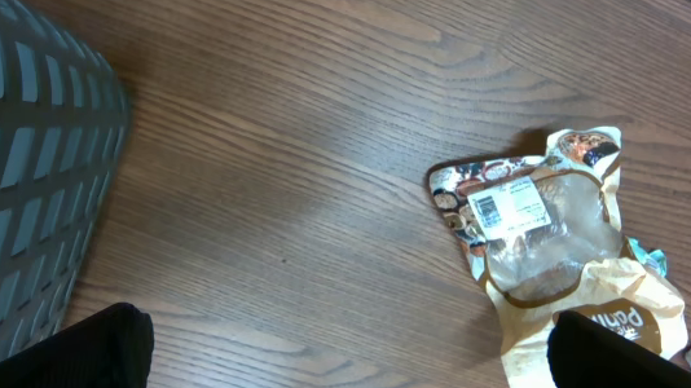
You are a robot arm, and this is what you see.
**Question:** Quick one: gripper-relative move to the grey basket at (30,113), all three components?
**Answer:** 124 mm to the left, 25 mm up and 87 mm forward.

